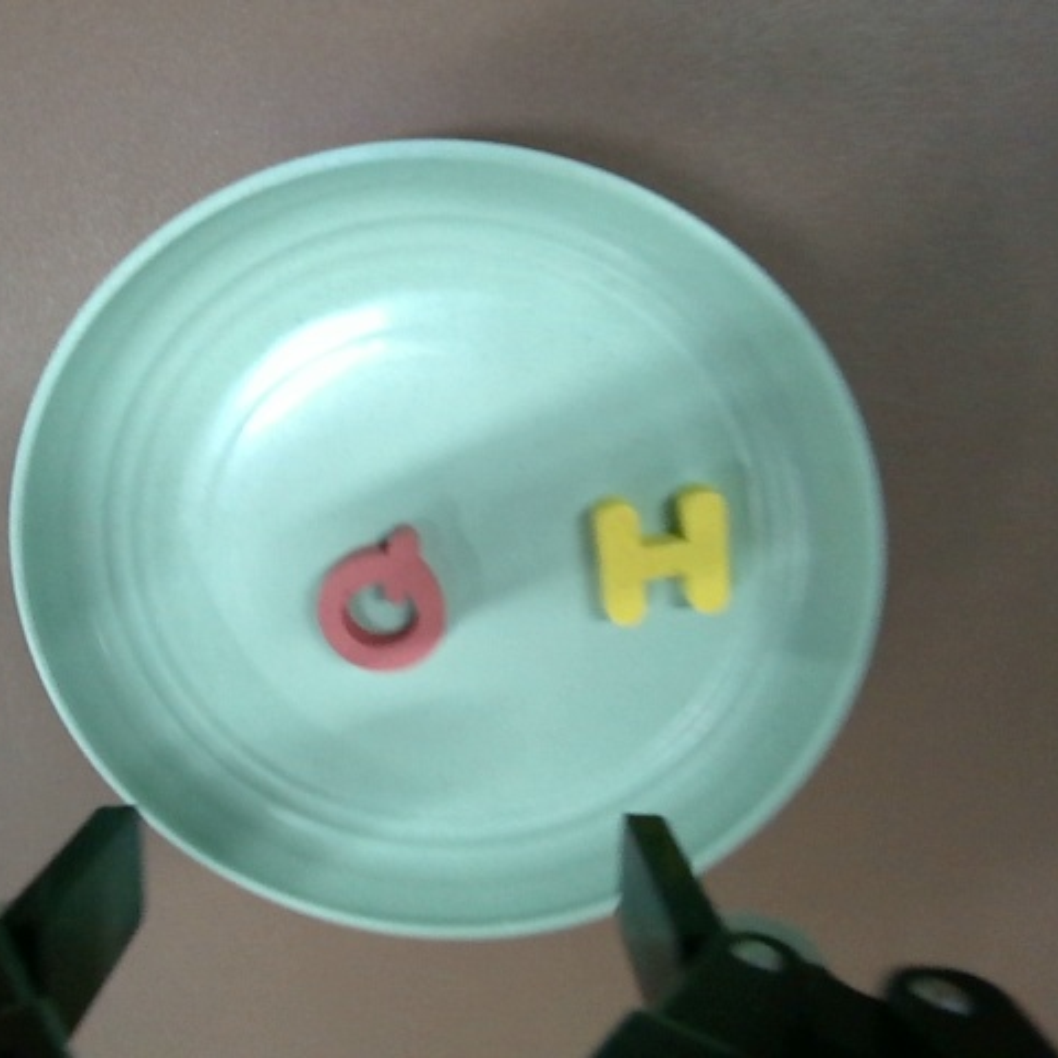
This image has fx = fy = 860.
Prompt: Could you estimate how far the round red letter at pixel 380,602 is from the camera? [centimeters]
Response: Around 22.0 cm.

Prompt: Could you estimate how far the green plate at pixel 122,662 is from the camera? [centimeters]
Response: Around 22.5 cm.

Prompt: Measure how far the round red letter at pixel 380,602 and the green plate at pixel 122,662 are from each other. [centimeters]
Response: Straight line: 7.1 cm.

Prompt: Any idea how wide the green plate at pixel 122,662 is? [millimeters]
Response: Roughly 195 mm.

